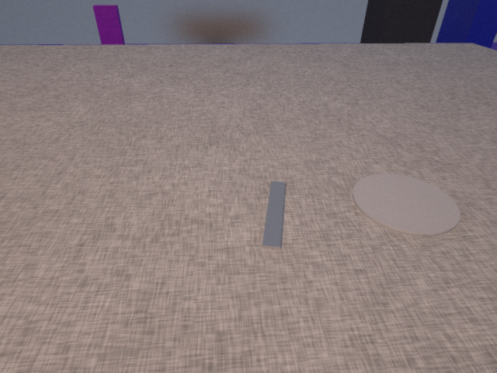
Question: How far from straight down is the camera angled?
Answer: 56°

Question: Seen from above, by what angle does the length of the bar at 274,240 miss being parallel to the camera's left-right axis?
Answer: 82°

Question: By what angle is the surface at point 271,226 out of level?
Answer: 0°

